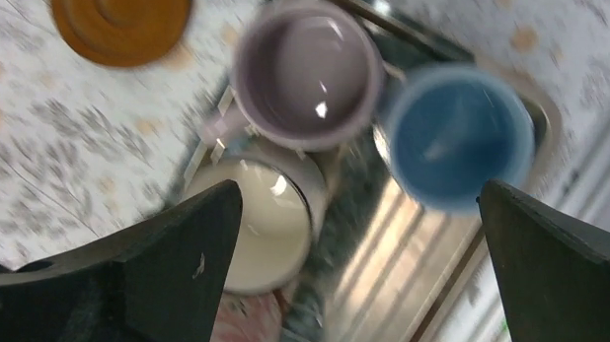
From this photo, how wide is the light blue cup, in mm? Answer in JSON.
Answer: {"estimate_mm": 93}
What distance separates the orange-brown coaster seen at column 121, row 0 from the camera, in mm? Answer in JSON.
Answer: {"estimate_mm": 335}
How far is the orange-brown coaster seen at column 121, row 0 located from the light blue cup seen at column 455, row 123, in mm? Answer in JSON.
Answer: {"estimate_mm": 284}
